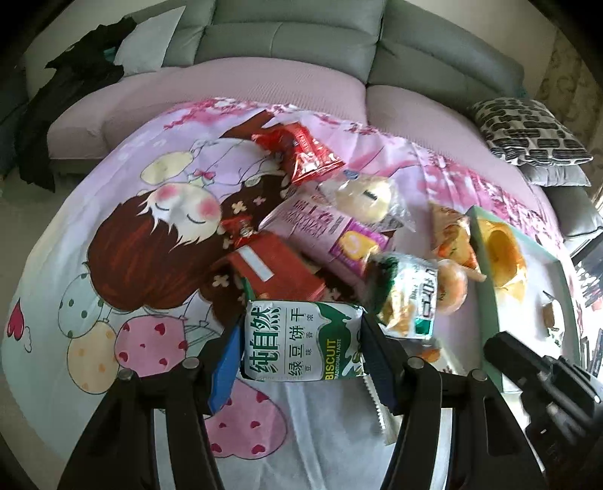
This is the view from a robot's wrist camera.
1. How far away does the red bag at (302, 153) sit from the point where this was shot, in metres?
0.212m.
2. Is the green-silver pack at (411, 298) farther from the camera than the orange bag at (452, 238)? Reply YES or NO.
NO.
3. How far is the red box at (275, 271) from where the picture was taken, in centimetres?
16.0cm.
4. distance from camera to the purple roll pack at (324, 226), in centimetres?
17.2cm.
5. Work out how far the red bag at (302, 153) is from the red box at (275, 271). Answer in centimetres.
12.6cm.
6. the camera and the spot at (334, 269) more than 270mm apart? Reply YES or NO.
NO.
